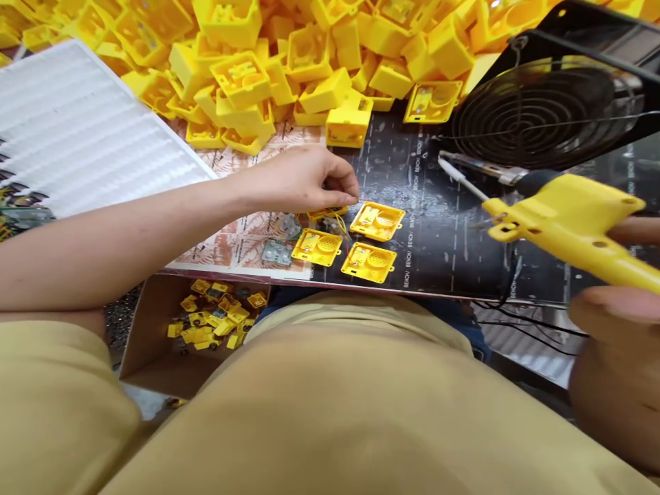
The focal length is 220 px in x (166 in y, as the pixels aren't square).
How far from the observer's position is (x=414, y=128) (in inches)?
10.87

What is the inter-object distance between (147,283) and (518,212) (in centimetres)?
63.5

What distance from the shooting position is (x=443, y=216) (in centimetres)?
25.9

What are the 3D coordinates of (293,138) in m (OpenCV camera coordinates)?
(-0.047, -0.183, 0.274)

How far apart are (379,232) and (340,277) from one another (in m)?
0.079

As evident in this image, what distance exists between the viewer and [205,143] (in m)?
0.261

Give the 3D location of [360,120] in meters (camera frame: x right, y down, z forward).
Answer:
(0.030, -0.174, 0.231)

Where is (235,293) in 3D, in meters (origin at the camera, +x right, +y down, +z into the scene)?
(-0.266, 0.169, 0.582)

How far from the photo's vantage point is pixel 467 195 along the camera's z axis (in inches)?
10.40

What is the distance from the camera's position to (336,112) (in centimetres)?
23.2

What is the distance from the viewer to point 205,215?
5.25 inches

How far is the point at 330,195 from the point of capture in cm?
18.8

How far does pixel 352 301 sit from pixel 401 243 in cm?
14.1

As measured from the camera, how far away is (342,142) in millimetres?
263

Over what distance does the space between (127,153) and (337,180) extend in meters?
0.254

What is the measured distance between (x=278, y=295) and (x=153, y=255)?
0.319 meters

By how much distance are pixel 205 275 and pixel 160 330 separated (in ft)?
1.519

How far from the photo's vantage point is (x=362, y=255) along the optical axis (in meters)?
0.237
